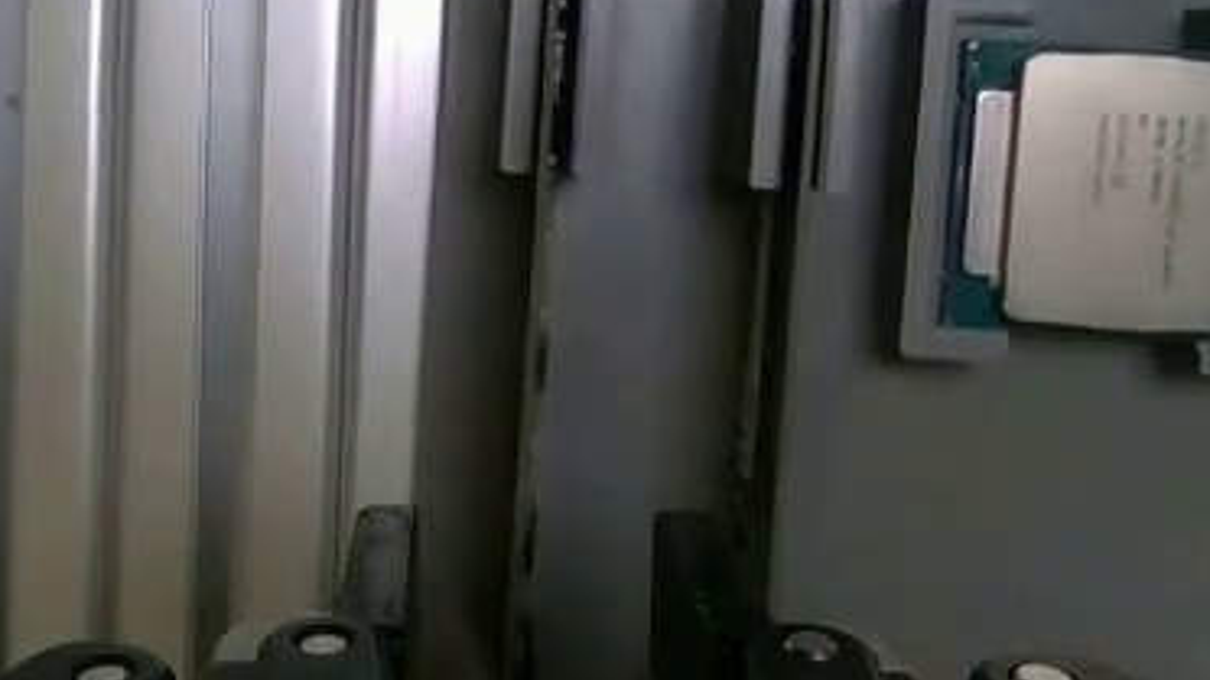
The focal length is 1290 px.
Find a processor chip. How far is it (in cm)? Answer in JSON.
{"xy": [1133, 190], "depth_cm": 19.5}
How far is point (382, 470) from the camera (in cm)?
21.8
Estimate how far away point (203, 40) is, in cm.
21.6
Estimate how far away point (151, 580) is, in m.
0.219
